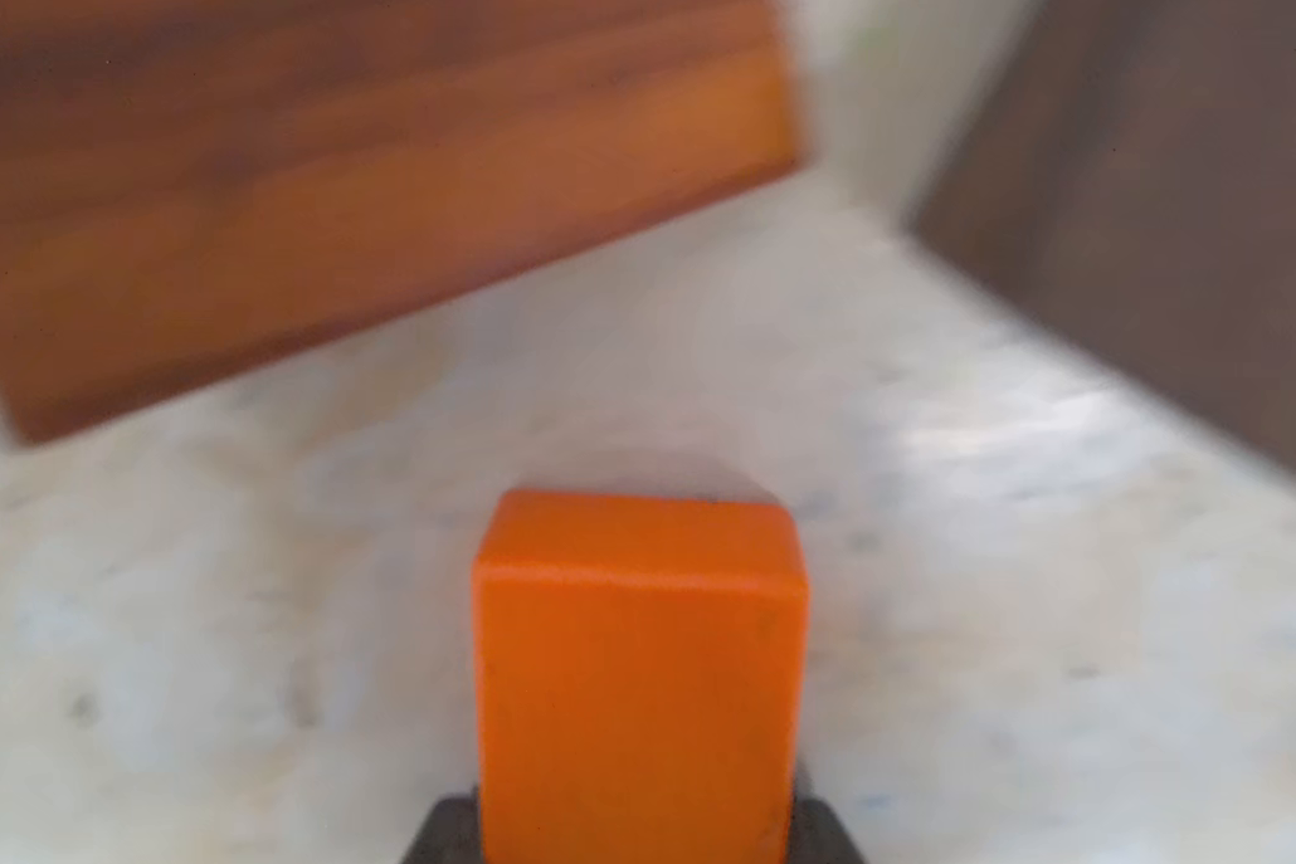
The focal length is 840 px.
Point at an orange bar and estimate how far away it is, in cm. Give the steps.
Position in the image: (638, 600)
Edges: (480, 772), (792, 772)
Size in pixels = 792 − 480 = 312 px
Physical size ≈ 2.8 cm
Distance = focal length × physical size ÷ size in pixels = 840 × 2.8 ÷ 312 = 7.5 cm
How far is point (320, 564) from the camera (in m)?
0.084
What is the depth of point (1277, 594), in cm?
7.9
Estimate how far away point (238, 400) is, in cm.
7.9
